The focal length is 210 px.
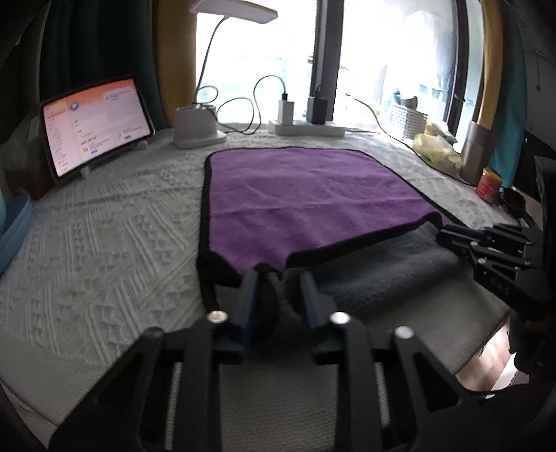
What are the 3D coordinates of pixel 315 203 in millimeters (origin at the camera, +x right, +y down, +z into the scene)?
(41, -23, 221)

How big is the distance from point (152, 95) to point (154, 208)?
1.219 feet

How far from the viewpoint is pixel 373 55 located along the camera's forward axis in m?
0.538

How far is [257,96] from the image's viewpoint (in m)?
0.584

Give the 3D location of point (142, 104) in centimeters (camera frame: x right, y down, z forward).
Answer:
(-30.1, -27.3, 35.1)

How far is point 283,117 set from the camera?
439mm

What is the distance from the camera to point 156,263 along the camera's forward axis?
0.146m

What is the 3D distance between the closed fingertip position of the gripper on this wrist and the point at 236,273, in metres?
0.028

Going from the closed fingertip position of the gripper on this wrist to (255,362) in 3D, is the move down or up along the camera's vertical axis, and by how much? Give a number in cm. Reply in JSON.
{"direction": "down", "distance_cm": 4.0}

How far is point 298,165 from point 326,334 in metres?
0.263

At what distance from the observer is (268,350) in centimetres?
10.4

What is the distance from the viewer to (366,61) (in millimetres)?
554

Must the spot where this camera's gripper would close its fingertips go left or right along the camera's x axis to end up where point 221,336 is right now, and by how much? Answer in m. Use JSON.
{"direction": "left", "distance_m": 0.021}

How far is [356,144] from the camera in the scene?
0.448 m

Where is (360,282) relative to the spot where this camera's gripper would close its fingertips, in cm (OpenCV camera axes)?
(5.9, 0.5, 0.6)

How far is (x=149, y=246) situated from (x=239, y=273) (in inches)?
3.40

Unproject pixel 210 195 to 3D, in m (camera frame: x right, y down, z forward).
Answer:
(-0.072, -0.032, 0.222)

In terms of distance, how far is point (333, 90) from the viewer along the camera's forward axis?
58.3 cm

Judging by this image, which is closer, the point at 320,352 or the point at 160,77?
the point at 320,352

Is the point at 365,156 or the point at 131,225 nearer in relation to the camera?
the point at 131,225

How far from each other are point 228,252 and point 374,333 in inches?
4.68

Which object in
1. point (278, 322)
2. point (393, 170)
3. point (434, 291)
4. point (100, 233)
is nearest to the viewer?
point (278, 322)

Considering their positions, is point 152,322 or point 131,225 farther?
point 131,225

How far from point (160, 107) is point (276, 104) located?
37.2cm

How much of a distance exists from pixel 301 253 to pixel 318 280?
22 mm

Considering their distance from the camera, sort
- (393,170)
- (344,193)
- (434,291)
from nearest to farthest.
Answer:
(434,291), (344,193), (393,170)

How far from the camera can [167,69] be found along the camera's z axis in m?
0.346
